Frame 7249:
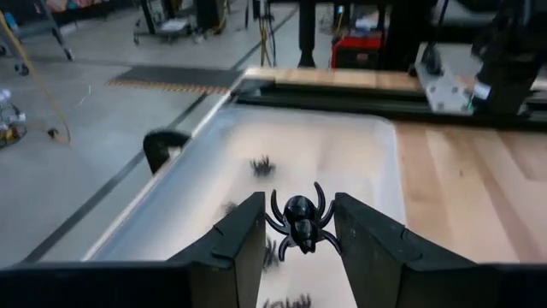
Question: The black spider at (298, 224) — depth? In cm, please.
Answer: 10.9 cm

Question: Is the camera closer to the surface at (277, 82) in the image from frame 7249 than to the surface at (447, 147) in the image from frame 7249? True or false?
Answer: False

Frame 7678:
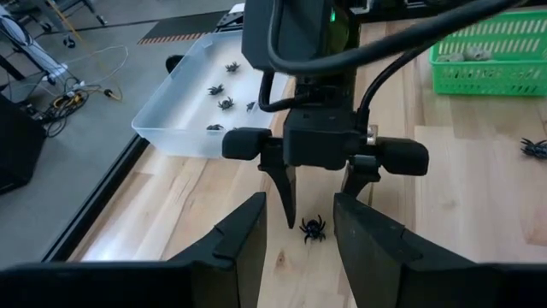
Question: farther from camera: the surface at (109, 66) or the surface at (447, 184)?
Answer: The surface at (109, 66)

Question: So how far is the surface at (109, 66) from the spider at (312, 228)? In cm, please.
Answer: 323.3 cm

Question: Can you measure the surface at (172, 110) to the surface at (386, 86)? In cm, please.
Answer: 34.3 cm

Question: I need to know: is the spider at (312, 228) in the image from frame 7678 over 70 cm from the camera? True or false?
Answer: False

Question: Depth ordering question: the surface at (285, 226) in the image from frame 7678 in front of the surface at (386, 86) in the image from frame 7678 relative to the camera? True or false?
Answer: True

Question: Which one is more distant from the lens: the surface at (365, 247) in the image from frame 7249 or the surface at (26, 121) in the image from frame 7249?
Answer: The surface at (26, 121) in the image from frame 7249

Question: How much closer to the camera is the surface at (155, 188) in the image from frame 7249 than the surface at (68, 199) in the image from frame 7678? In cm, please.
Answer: 149.5 cm

